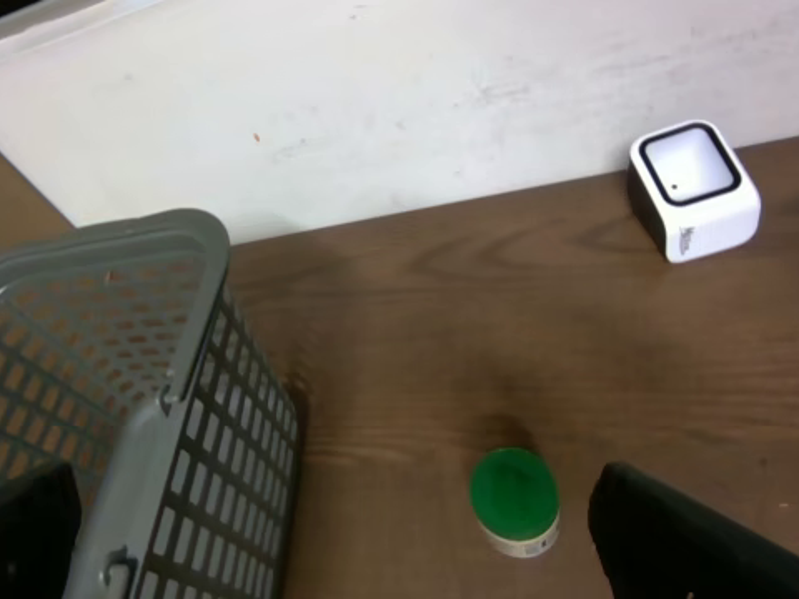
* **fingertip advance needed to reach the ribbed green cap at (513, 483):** 24.1cm.
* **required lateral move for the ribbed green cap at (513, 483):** Right.
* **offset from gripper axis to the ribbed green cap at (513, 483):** 14.1cm right, 23.7cm down.
